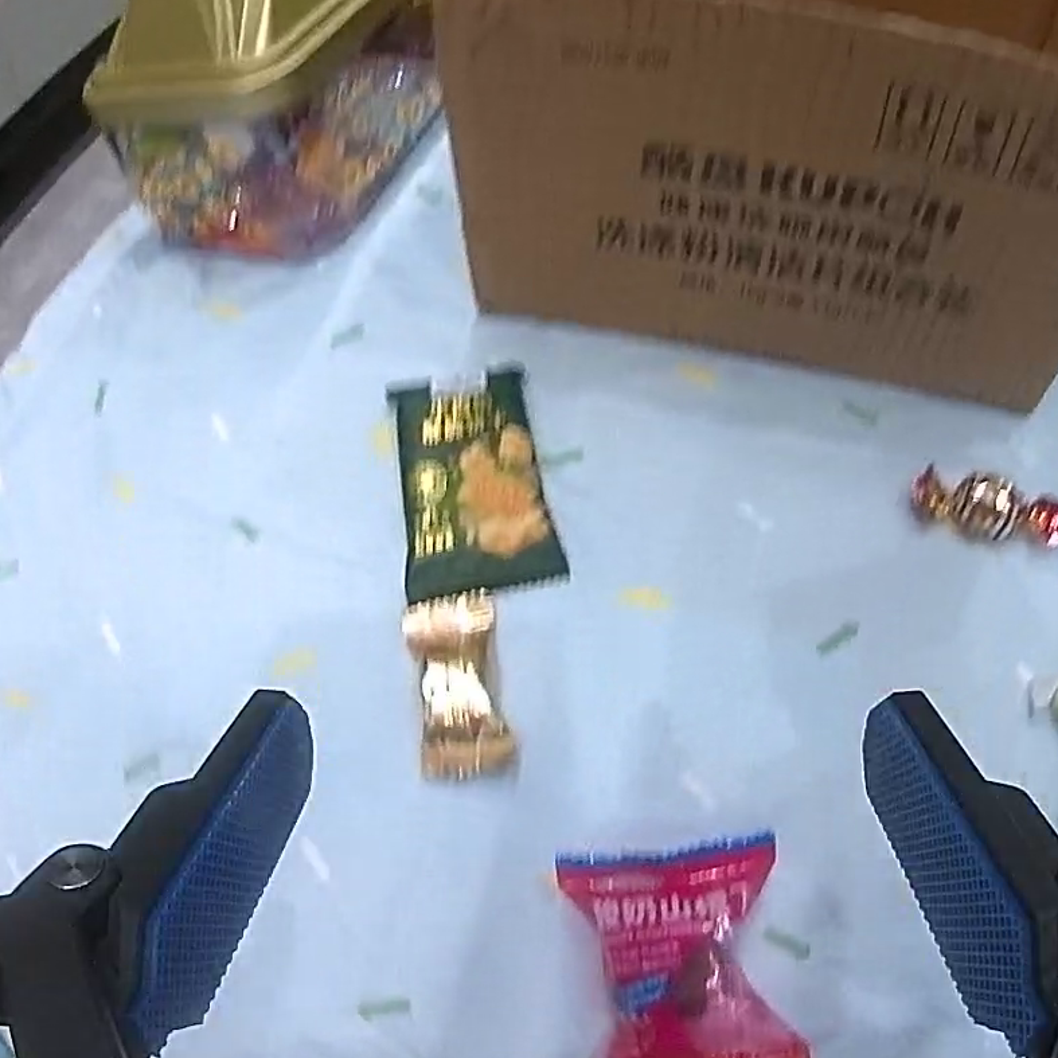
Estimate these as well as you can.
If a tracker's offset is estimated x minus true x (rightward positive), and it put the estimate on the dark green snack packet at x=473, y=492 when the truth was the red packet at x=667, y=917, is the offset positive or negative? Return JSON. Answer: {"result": "negative"}
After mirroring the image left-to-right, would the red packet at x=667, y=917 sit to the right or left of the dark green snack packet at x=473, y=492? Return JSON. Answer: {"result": "left"}
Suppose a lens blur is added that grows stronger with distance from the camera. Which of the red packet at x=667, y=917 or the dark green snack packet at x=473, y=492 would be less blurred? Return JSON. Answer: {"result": "the red packet"}
